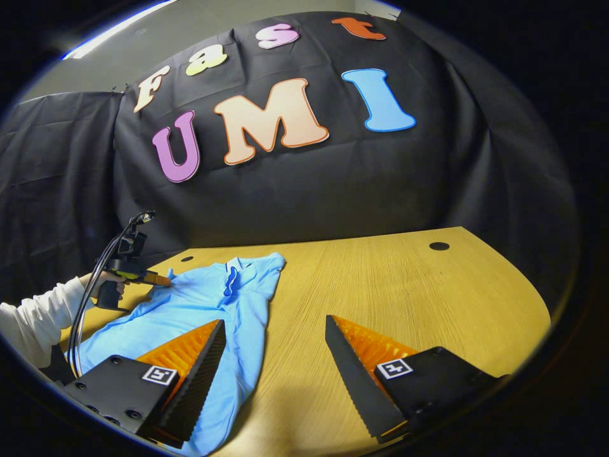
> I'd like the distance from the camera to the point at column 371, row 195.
About 60.0 cm.
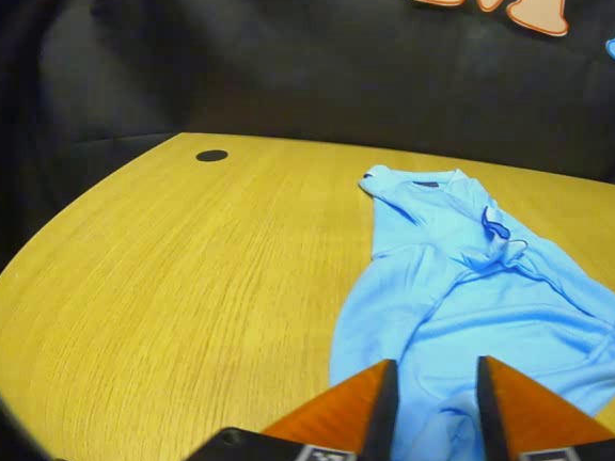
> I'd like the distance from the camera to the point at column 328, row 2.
About 48.2 cm.
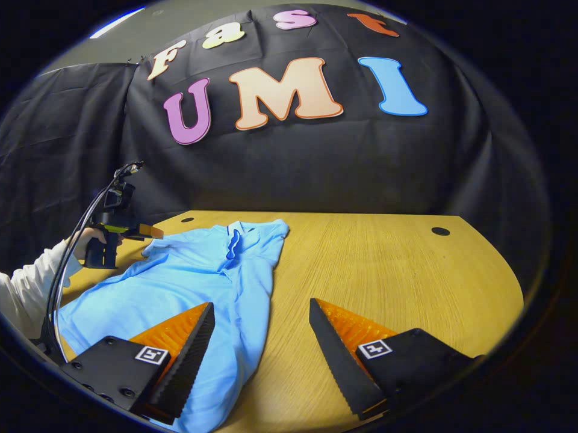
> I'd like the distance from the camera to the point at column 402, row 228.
About 44.2 cm.
